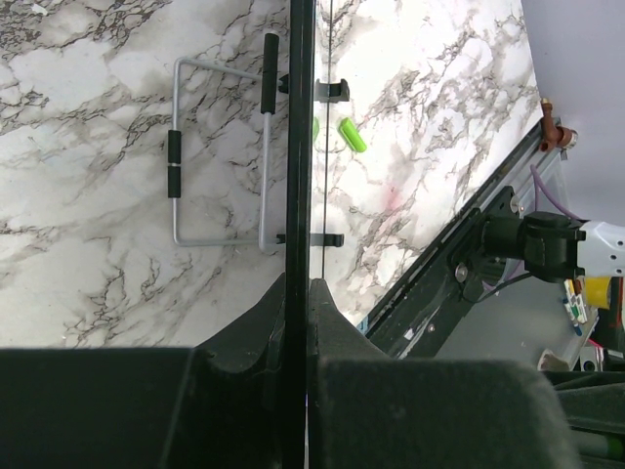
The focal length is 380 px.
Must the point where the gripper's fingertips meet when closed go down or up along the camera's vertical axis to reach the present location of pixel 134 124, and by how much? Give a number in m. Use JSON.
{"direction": "up", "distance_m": 0.107}

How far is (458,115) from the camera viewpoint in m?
0.54

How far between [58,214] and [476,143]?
54.2 cm

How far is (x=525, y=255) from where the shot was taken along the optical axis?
1.753 ft

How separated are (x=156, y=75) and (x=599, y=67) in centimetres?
69.8

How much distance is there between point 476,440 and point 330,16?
0.44m

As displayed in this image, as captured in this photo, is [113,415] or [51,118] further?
[51,118]

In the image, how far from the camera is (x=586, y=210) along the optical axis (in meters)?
0.79

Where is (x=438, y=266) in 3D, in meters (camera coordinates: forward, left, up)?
(0.552, -0.179, -0.039)

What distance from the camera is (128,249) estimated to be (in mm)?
300

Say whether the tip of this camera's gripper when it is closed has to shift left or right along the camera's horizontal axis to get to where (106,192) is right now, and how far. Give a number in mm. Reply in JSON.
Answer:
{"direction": "left", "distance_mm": 151}

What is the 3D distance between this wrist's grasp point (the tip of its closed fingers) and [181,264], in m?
0.21

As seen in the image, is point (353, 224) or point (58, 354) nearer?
point (58, 354)

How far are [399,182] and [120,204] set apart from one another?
32.3cm

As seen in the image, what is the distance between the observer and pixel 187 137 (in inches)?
12.57

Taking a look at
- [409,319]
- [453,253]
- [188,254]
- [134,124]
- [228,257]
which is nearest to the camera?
[134,124]

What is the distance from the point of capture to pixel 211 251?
0.34 metres

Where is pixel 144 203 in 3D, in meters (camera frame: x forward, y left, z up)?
(0.304, 0.136, 0.028)

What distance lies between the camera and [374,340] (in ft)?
1.61

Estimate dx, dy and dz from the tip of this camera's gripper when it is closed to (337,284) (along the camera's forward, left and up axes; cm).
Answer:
(28.9, -3.2, -3.3)

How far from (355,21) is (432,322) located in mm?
405

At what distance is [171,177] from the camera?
12.15 inches

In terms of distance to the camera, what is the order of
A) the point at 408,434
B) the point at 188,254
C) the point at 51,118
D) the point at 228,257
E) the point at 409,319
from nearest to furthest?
the point at 408,434, the point at 51,118, the point at 188,254, the point at 228,257, the point at 409,319

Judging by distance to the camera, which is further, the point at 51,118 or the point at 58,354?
the point at 51,118

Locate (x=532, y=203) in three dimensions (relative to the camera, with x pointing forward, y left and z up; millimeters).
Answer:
(706, -405, 66)

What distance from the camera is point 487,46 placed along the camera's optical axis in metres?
0.57

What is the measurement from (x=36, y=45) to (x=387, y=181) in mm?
354
